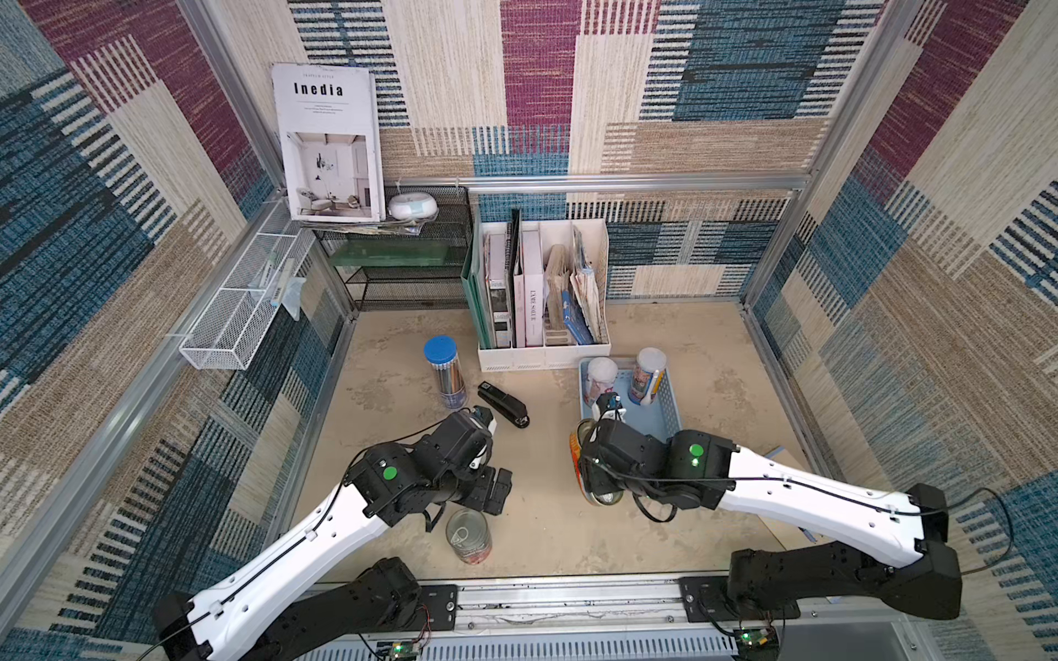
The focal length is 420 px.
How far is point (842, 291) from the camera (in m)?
0.90
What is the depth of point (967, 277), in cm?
63.5
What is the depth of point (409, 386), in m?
1.06
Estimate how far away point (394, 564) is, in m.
0.68
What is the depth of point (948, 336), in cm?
66.7
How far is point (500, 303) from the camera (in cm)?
97.5
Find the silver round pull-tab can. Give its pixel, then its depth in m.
(467, 531), 0.735 m
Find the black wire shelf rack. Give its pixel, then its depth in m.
(395, 265), 0.994 m
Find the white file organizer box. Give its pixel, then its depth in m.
(545, 287), 0.957 m
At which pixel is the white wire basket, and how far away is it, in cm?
(250, 298), 76.6 cm
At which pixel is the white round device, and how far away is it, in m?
(408, 205), 0.874 m
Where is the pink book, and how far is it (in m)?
(530, 317), 1.013 m
